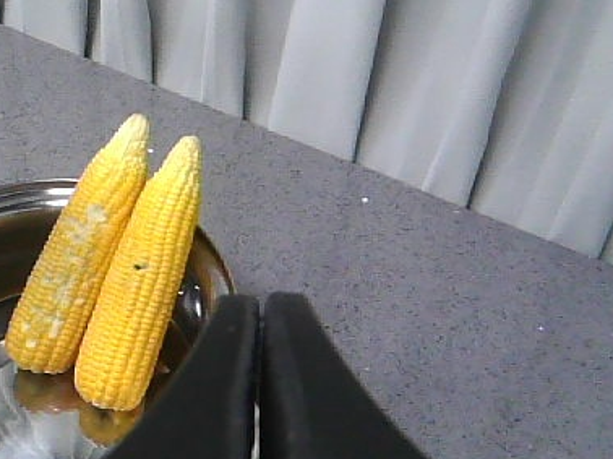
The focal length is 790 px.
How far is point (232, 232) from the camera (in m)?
0.735
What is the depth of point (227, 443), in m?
0.076
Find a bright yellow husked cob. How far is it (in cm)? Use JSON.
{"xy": [57, 300], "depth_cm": 51.8}
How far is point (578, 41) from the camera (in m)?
0.665
